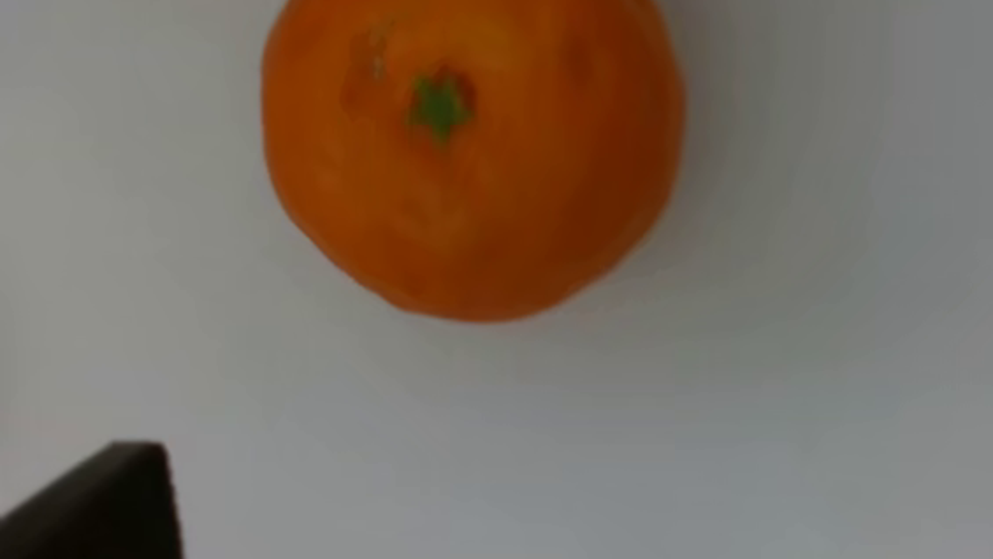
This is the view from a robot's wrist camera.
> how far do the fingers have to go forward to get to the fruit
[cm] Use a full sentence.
The fingertips would draw level with the fruit after a forward move of 6.9 cm.
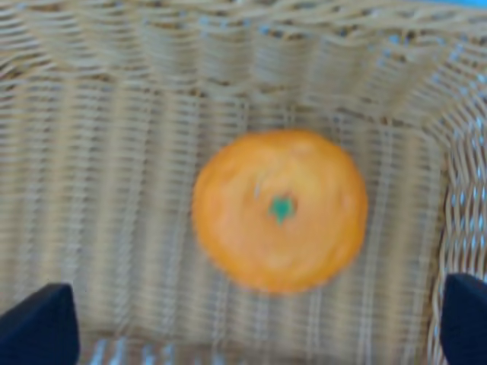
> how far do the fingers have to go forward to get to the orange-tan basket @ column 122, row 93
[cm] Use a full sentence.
The fingertips would draw level with the orange-tan basket after a forward move of 14.1 cm.
